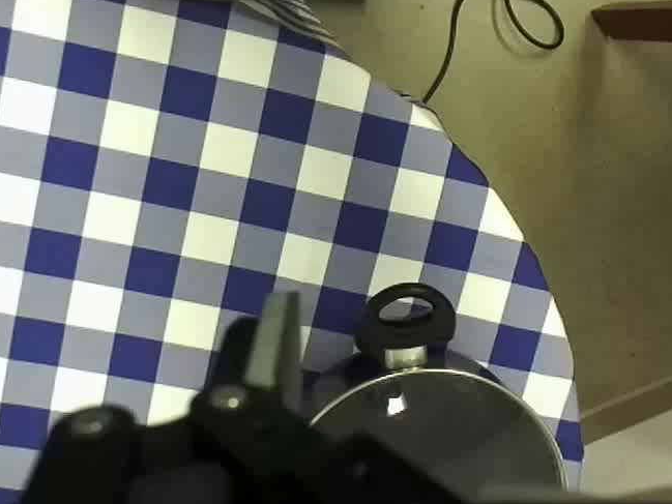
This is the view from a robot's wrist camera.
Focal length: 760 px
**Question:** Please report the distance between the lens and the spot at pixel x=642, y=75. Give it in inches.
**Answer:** 54.3

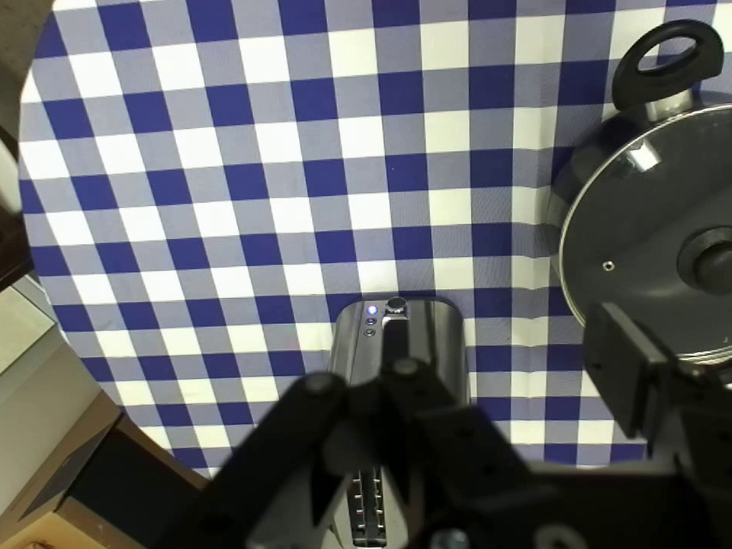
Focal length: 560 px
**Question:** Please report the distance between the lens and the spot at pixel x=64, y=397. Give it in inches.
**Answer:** 55.7

